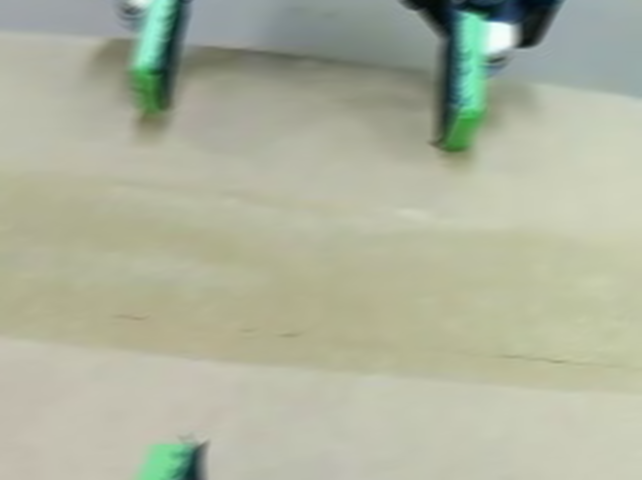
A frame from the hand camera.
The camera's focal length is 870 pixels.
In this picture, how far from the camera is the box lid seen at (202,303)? The range from the camera to the box lid seen at (202,303) is 18.9 cm.
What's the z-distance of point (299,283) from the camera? Along the camera's viewing axis, point (299,283) is 19.9 cm out.
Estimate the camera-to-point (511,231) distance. In this image, the depth of point (511,231) is roughly 21.5 cm.
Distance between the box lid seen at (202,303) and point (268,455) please The distance from the box lid seen at (202,303) to point (268,455) is 4.3 cm.
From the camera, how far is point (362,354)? The z-distance from the camera to point (362,354) is 18.0 cm.
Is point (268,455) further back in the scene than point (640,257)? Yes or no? No
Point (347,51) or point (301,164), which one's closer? Checking point (301,164) against point (347,51), the one with less depth is point (301,164).
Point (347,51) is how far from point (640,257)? Point (640,257) and point (347,51) are 35.7 cm apart.
